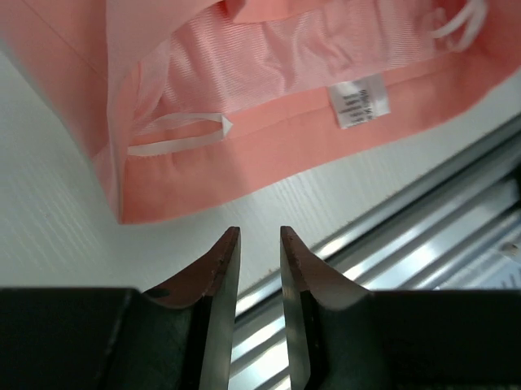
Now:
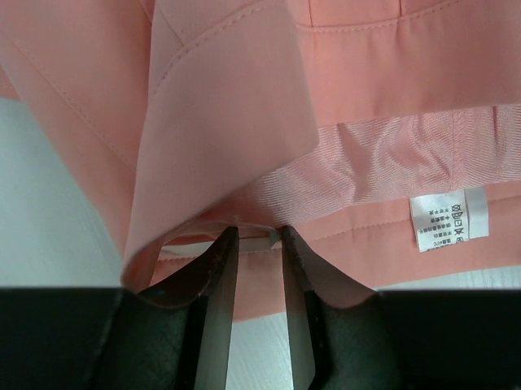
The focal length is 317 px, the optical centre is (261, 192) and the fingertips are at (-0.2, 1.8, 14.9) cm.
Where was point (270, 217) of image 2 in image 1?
[219, 107]
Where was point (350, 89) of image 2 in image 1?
out of view
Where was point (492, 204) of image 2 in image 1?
[388, 88]
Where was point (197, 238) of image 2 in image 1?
[155, 135]
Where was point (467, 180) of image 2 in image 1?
[367, 69]
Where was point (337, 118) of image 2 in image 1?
[260, 16]
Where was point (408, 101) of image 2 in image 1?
[313, 1]
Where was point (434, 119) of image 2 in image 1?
[334, 16]
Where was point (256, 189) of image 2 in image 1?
[203, 82]
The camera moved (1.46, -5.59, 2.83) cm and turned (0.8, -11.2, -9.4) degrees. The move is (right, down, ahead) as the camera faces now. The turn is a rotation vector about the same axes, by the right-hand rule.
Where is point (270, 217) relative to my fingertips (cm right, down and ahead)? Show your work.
Same point in image 1: (219, 107)
Lens distortion: small
With the camera's turn undone = (219, 107) rotated by (-0.8, 11.2, 9.4) degrees = (295, 111)
Disparity in y = 111 - 217 = -106 px
Pixels from centre = 111 - 192 = -81 px
Depth = (focal length * move down - pixels from centre * move ahead) / disparity = (317 * (-5.59) - (-81) * 2.83) / (-106) = (-1772.03 - (-229.23)) / (-106) = -1542.8 / (-106) = 14.6 cm
Right of the camera = (x - centre x) * depth / focal length = (270 - 261) * 14.6 / 317 = 0.4 cm
Down from the camera = (y - centre y) * depth / focal length = (217 - 192) * 14.6 / 317 = 1.2 cm
From the fingertips = (right, down, depth) - fingertips = (0.4, 1.2, 14.6) - (-0.2, 1.8, 14.9) = (0.6, -0.6, -0.3) cm
Would closing now pinch that exact spot? yes
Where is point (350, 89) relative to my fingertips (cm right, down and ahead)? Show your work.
Same point in image 1: out of view, so can't triangulate
Depth: about 13.2 cm
Right of the camera = (x - centre x) * depth / focal length = (350 - 261) * 13.2 / 317 = 3.7 cm
Down from the camera = (y - centre y) * depth / focal length = (89 - 192) * 13.2 / 317 = -4.3 cm
From the fingertips = (right, down, depth) - fingertips = (3.7, -4.3, 13.2) - (-0.2, 1.8, 14.9) = (3.9, -6.1, -1.7) cm
Would closing now pinch that exact spot? no
